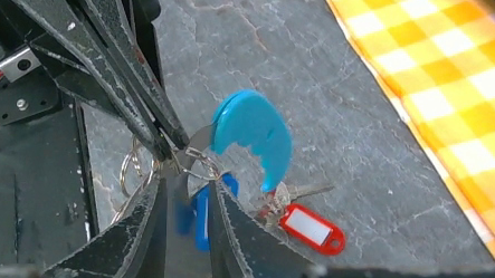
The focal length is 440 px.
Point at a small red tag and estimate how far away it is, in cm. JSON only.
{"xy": [301, 221], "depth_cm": 30.3}
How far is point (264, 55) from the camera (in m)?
0.405
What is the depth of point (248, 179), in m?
0.341
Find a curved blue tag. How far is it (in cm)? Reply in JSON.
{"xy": [246, 121], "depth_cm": 18.5}
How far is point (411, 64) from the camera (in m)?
0.358
